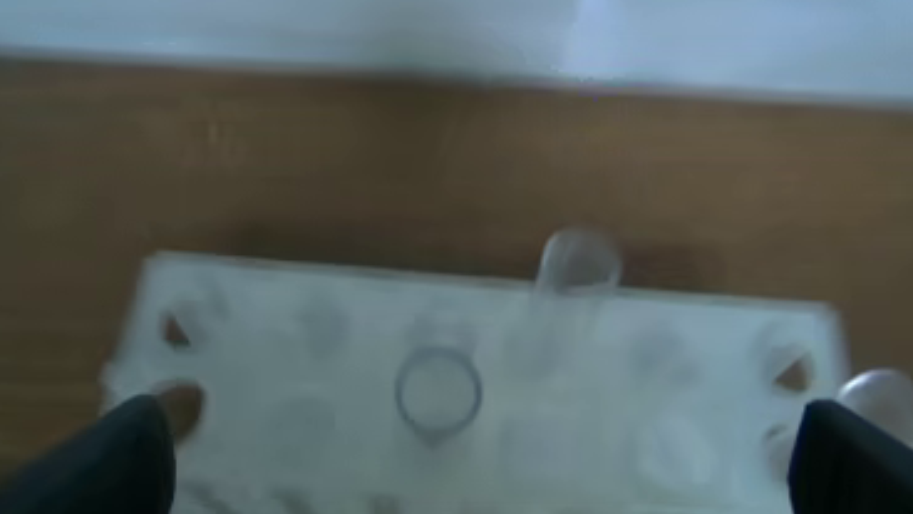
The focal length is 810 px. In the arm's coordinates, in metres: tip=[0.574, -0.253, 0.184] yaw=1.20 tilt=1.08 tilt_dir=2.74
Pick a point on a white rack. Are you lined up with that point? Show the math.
White rack: at (271, 336)
Going straight down, the gripper lands: below the picture
Gap right in the picture ≈ -0.047 m
Gap up in the picture ≈ 0.049 m
Picture right, in the arm's axes = (cos(yaw), sin(yaw)) = (cos(1.20), sin(1.20)) = (0.362, 0.932)
Picture up, in the arm's axes = (-sin(yaw), cos(yaw)) = (-0.932, 0.362)
Move = gap right × picture right + gap up × picture up = -0.047 × (0.362, 0.932) + 0.049 × (-0.932, 0.362) = (-0.063, -0.026) m
Target = tip + move = (0.574, -0.253) + (-0.063, -0.026) = (0.511, -0.279) m
Distance to move = √((-0.063)² + (-0.026)²) = 0.068 m
Lined up (within 0.02 m)? 0.068 ≥ 0.02, so no
